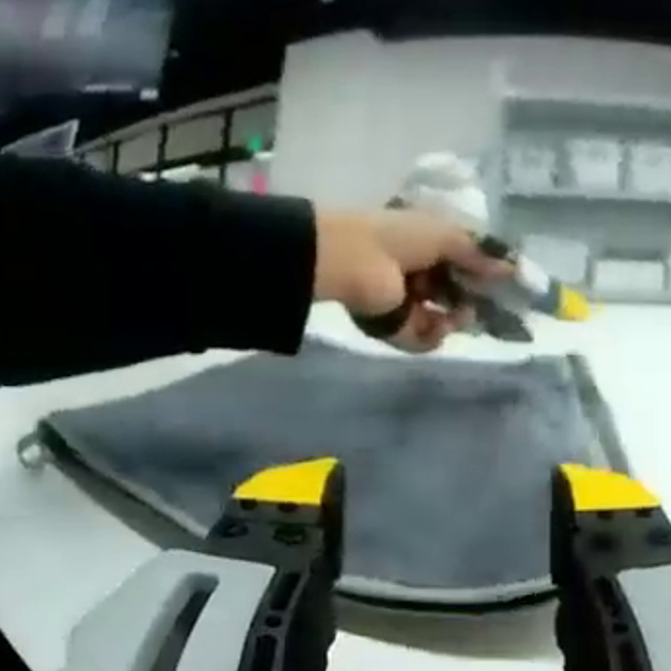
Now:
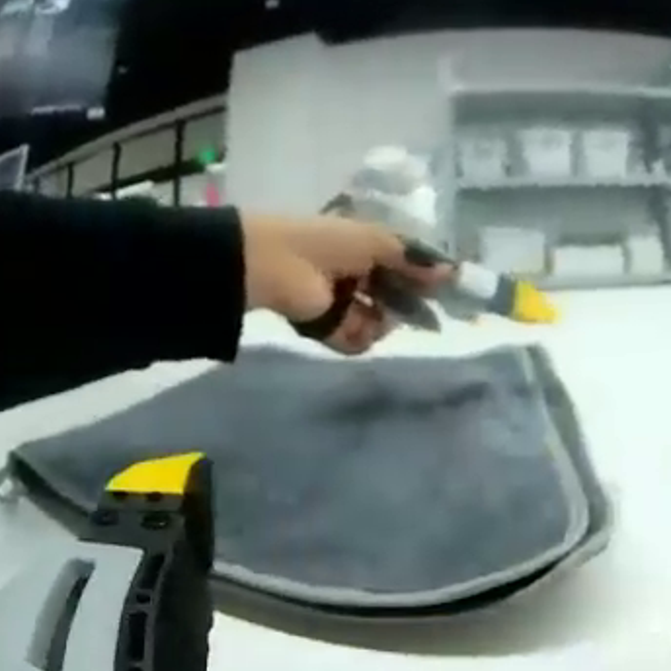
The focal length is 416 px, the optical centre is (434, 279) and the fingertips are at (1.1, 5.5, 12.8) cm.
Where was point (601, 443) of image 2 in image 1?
[635, 457]
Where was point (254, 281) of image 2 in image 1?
[324, 273]
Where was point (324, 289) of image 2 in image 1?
[398, 282]
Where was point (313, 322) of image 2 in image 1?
[382, 316]
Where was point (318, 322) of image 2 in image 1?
[388, 316]
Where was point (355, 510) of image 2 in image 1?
[399, 504]
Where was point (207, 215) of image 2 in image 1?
[263, 203]
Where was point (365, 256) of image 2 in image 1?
[432, 250]
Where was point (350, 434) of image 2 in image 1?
[394, 429]
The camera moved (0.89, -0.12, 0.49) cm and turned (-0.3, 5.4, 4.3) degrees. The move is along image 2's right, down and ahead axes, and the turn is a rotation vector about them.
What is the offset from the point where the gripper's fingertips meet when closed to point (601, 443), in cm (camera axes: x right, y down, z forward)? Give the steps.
Match in image 1: (635, 457)
Lens distortion: too large to triangulate
Depth ≈ 25.3 cm
Right of the camera ≈ 11.4 cm
Down from the camera ≈ 11.2 cm
Offset = (right, down, depth) − fingertips = (11.4, 11.2, 25.3) − (1.1, 5.5, 12.8) = (10.3, 5.7, 12.5) cm
If I closed now, would that point be between the fingertips? no
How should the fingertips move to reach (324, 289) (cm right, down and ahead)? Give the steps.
Match in image 1: (398, 282)
Lens distortion: too large to triangulate
Depth ≈ 28.1 cm
Right of the camera ≈ -7.6 cm
Down from the camera ≈ 0.7 cm
Offset = (right, down, depth) − fingertips = (-7.6, 0.7, 28.1) − (1.1, 5.5, 12.8) = (-8.7, -4.8, 15.3) cm
If I closed now, would that point be between the fingertips? no
